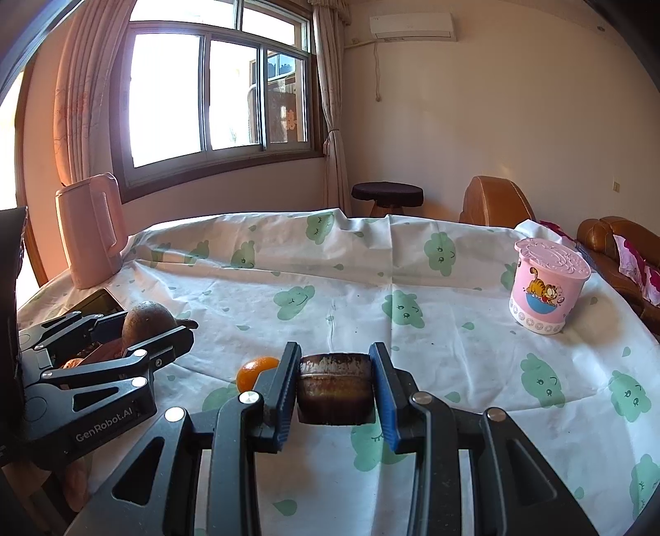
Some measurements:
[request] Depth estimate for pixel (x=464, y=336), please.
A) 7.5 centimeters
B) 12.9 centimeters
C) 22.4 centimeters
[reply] C
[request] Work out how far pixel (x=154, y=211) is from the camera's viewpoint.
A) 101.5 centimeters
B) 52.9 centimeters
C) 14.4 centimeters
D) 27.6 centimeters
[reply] A
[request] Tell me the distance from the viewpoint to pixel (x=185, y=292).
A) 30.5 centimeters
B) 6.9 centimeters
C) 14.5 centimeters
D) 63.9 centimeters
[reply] A
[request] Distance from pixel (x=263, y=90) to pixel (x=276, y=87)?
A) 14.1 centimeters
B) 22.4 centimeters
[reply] B
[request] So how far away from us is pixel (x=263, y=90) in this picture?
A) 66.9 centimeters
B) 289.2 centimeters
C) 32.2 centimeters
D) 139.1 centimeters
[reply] D
